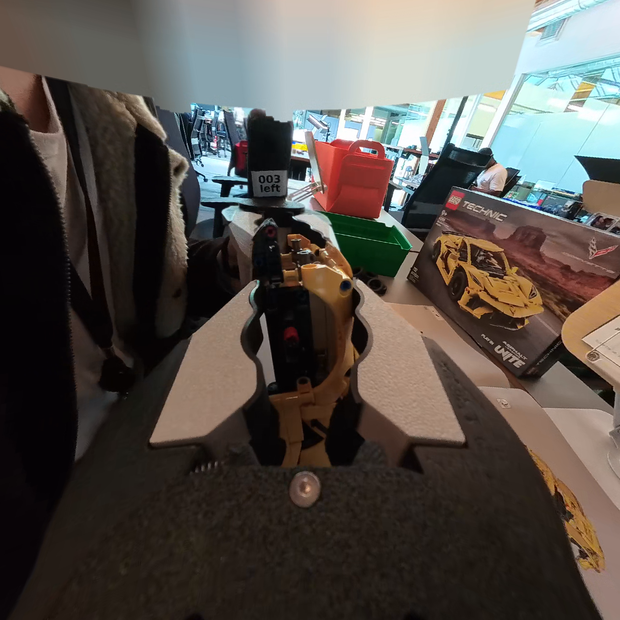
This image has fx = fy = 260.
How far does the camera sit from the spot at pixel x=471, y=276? The spot at pixel x=471, y=276 has a depth from the camera of 57.8 centimetres.
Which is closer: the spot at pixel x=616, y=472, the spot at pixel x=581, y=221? Between the spot at pixel x=616, y=472 and the spot at pixel x=581, y=221, the one that comes first in depth is the spot at pixel x=616, y=472.
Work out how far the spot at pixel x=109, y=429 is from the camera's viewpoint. Looking through the camera, the spot at pixel x=109, y=429 is about 6.4 centimetres away.
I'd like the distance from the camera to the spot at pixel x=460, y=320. Relative to the camera, the spot at pixel x=460, y=320 sits at a depth of 60.0 centimetres.
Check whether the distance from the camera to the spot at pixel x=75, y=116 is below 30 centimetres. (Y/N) Y.
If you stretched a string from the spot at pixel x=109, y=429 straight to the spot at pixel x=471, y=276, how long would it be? Going straight from the spot at pixel x=109, y=429 to the spot at pixel x=471, y=276 covers 66.5 centimetres.
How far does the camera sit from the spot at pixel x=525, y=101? By my estimate, the spot at pixel x=525, y=101 is 454.8 centimetres from the camera.
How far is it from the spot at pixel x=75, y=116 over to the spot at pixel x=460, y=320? The distance separating the spot at pixel x=75, y=116 and the spot at pixel x=460, y=320 is roughly 68.4 centimetres.
